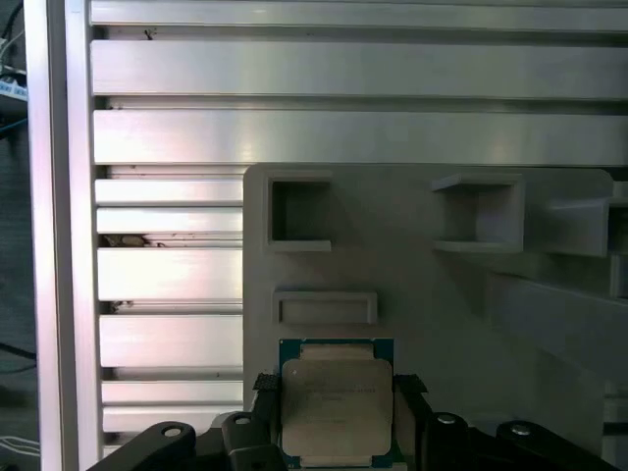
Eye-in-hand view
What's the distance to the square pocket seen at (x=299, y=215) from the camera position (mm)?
221 mm

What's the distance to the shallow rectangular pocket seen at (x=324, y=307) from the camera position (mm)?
211 mm

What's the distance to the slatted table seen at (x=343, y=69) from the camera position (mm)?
224 mm

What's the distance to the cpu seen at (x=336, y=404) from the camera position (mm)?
142 mm

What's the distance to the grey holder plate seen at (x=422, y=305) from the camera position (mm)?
225 mm

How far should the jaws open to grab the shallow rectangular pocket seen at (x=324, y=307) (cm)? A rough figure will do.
2 cm

